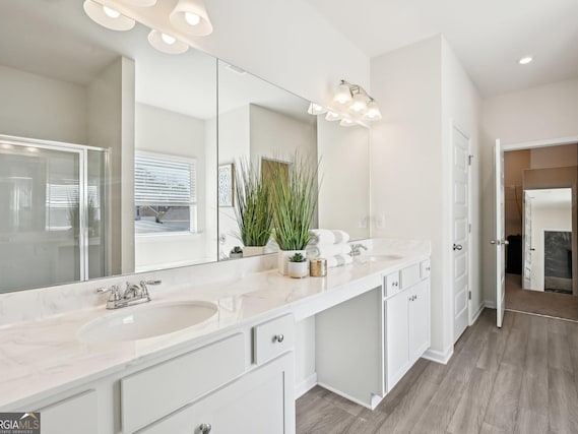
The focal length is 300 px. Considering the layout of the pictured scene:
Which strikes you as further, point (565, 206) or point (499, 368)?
point (565, 206)

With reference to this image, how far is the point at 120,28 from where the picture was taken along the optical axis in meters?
1.25

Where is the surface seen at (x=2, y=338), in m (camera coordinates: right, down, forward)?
(-0.82, 0.35, 0.89)

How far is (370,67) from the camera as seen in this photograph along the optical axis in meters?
2.88

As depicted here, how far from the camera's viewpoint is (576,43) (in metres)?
2.55

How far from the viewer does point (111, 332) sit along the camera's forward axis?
1.07m

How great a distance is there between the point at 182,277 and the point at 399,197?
202cm

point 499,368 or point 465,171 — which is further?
point 465,171

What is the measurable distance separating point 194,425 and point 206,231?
89cm

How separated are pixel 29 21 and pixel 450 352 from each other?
3.29m

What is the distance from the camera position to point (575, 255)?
4.08m

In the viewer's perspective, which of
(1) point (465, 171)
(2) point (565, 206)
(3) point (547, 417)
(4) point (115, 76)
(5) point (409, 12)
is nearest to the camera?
(4) point (115, 76)

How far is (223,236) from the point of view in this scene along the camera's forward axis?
166 centimetres

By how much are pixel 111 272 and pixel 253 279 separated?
0.68 meters

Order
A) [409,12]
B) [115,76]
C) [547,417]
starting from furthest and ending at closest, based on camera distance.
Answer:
[409,12]
[547,417]
[115,76]

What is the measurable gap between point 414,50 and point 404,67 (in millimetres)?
152

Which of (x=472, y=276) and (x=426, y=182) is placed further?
(x=472, y=276)

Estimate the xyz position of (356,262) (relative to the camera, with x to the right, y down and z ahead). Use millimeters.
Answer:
(504, 341, 2194)

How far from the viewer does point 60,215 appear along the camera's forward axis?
3.61 ft

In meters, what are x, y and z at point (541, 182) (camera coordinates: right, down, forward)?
(4.12, -0.56, 4.67)

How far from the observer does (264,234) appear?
73.3 inches

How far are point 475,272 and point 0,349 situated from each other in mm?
4012

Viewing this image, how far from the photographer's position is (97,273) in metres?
1.20
